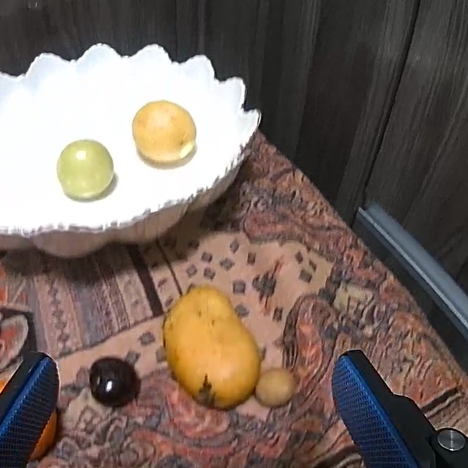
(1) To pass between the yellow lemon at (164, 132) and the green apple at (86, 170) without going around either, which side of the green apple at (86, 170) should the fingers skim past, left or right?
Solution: Right
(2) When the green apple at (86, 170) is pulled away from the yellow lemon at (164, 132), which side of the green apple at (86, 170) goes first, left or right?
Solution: Left
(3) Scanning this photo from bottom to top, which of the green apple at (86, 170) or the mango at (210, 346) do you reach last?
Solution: The green apple
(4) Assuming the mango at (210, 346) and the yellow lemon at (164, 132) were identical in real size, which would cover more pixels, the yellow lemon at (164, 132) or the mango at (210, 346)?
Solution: The mango
